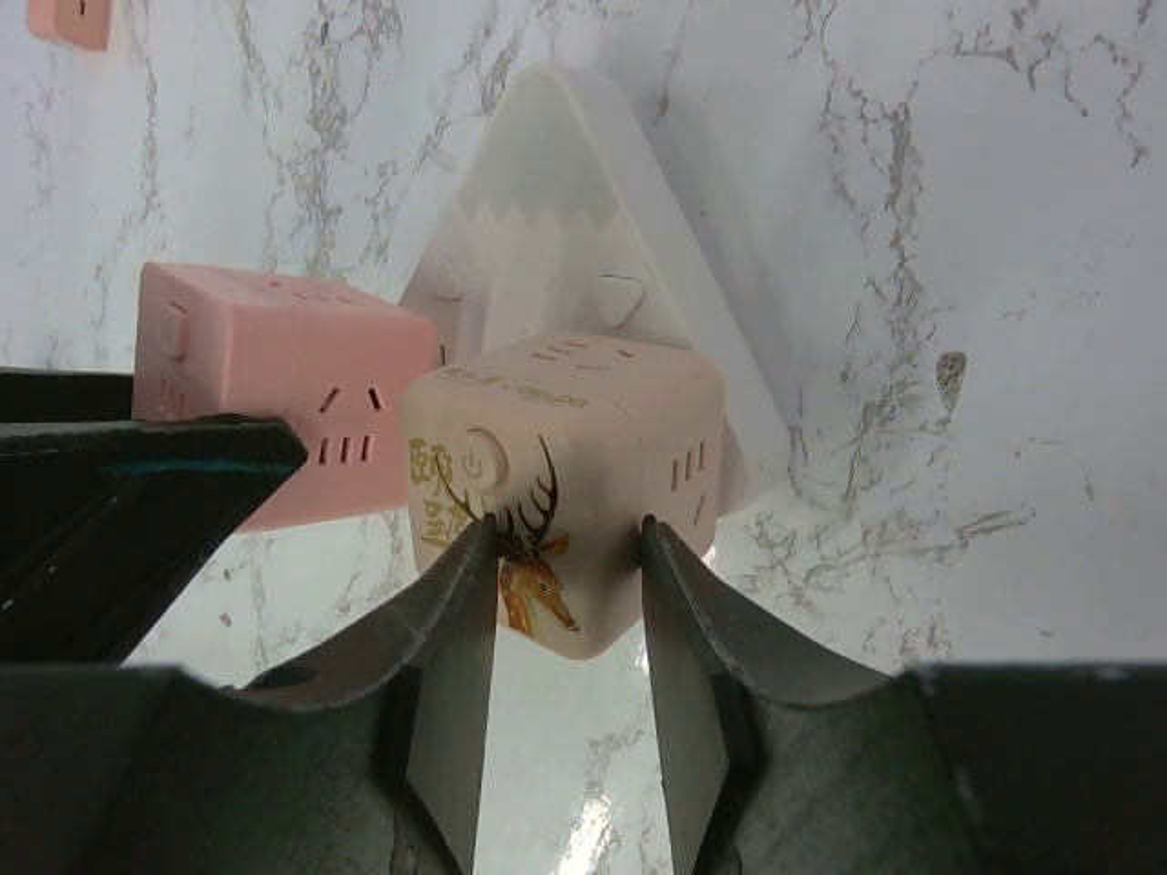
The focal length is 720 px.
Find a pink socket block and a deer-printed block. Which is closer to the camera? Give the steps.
Pink socket block: at (318, 354), depth ≈ 17.7 cm
Deer-printed block: at (569, 436), depth ≈ 13.2 cm
Comparison: 13.2 < 17.7
Closer: deer-printed block
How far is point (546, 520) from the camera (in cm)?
14.0
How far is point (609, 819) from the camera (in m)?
0.25
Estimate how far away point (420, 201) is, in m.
0.29
